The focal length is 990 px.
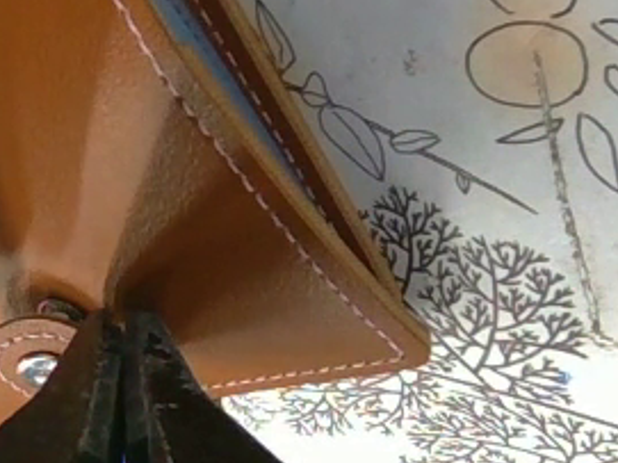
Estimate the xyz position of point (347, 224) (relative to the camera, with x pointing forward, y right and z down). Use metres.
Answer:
(0.131, 0.004, -0.001)

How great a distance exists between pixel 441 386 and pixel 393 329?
0.022m

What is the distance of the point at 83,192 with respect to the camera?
129mm

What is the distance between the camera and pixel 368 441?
16.6cm

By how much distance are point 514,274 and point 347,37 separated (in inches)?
1.50

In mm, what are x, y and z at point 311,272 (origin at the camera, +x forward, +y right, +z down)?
(128, 0, 5)

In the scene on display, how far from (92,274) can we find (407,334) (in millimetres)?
44

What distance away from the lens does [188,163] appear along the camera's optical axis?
0.120 meters

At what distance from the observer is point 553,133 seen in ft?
0.384

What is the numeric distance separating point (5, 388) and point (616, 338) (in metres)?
0.094

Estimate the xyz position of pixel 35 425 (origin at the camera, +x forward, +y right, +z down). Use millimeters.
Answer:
(95, -27, 19)

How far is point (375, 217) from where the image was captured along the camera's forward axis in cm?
13.5

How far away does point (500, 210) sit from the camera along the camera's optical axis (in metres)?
0.127

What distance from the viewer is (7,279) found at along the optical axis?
0.483 feet

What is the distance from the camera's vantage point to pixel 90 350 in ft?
0.398

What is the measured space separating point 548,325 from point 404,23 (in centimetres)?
4.6

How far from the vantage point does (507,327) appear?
0.456 feet

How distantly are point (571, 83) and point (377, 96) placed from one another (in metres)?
0.022
